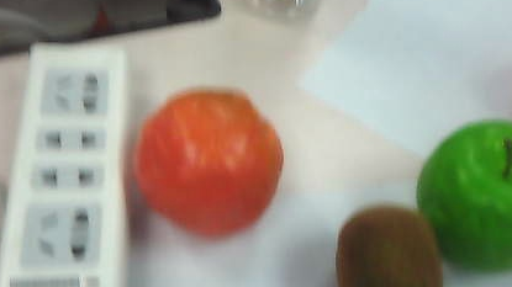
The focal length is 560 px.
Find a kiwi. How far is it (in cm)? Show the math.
Location: (390, 275)
Edges: (338, 281), (440, 270)
Size in pixels = sqrt((440 - 338)**2 + (281 - 270)**2) = 103 px
True size ~ 4.8 cm
Depth = focal length * true size / size in pixels = 560 * 4.8 / 103 = 26.1 cm
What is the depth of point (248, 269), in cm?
30.8
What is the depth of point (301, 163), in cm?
35.1
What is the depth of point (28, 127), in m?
0.295
